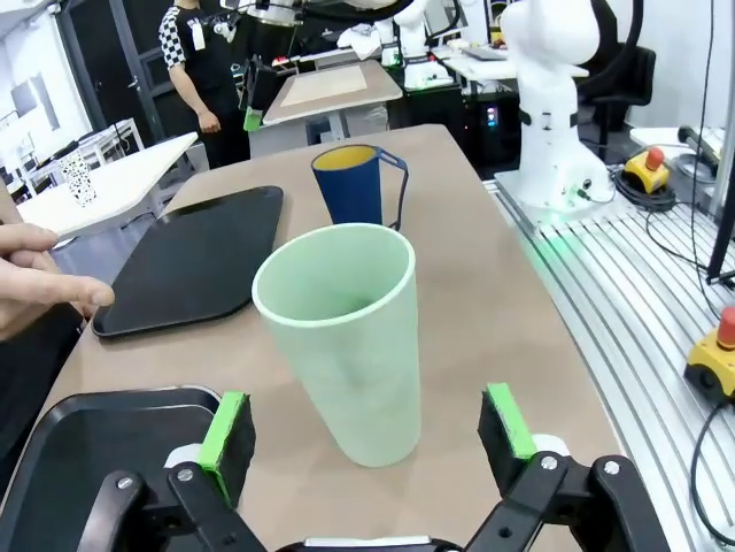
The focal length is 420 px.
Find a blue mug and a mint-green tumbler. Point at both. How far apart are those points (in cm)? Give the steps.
Blue mug: pixel (348, 169), depth ~ 43.6 cm
Mint-green tumbler: pixel (335, 292), depth ~ 26.5 cm
Offset in the image plane ~ 12.8 cm
Depth offset = 43.6 - 26.5 = 17.1 cm
Distance = sqrt(offset in the image plane**2 + depth offset**2) = sqrt(12.8**2 + 17.1**2) = 21.4 cm
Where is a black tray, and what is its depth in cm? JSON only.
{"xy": [93, 436], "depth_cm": 34.1}
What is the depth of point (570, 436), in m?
0.275
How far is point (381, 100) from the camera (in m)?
1.621
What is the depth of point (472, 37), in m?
2.829
